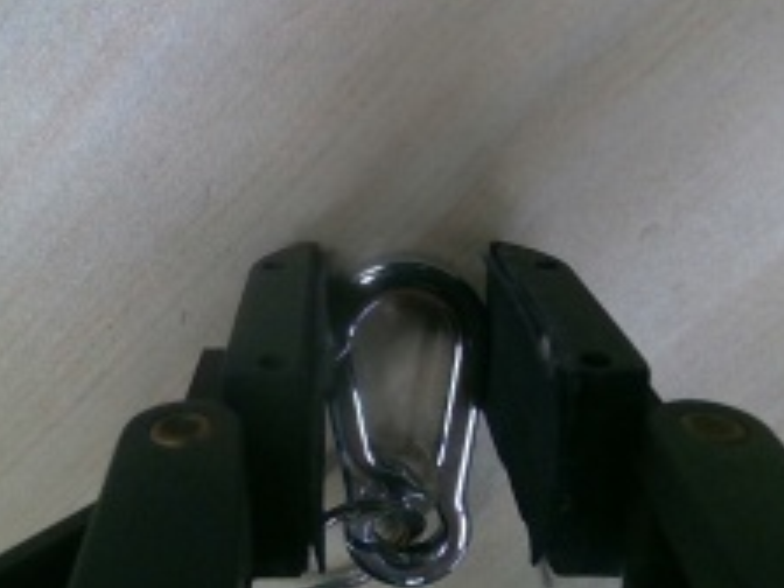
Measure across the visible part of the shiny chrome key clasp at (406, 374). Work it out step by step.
Actual span ≈ 4.2 cm
Edges: (394, 582), (413, 260)
Span in pixels = √((413 − 394)² + (582 − 260)²) = 323 px
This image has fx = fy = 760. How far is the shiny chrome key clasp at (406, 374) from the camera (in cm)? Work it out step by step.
Depth = focal length × actual span / span in pixels = 760 × 4.2 / 323 = 9.9 cm
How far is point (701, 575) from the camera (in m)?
0.055
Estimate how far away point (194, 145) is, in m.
0.101
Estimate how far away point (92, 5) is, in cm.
9.5
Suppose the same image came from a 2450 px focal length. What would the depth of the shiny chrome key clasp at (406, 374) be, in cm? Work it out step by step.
Depth = focal length × actual span / span in pixels = 2450 × 4.2 / 323 = 31.9 cm
